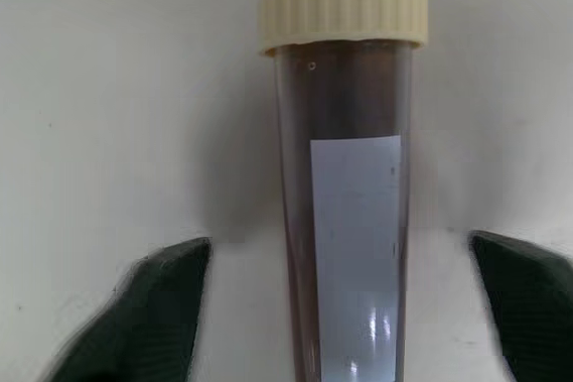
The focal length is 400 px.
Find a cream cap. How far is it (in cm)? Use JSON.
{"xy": [343, 9], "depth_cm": 6.7}
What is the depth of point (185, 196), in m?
0.10
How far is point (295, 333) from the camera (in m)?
0.10
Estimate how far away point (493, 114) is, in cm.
9.5
